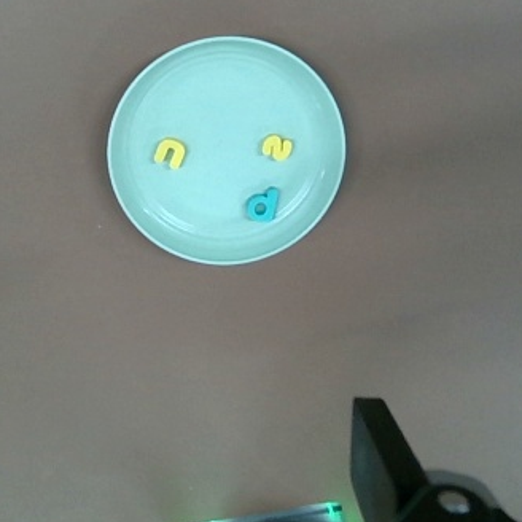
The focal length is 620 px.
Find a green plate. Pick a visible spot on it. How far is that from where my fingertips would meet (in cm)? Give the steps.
Where the fingertips would meet: pixel (176, 411), depth ≈ 16.4 cm
Green plate: pixel (242, 196), depth ≈ 54.7 cm
Forward = object depth - fingertip depth = 54.7 - 16.4 = 38.3 cm
Right of the fingertips ≈ 3.3 cm
Down from the fingertips ≈ -5.1 cm
Distance = √(forward² + right² + down²) = √(38.3² + 3.3² + (-5.1)²) = 38.8 cm
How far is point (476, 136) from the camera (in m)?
0.543
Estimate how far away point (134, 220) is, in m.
0.530
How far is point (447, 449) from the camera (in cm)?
65.9
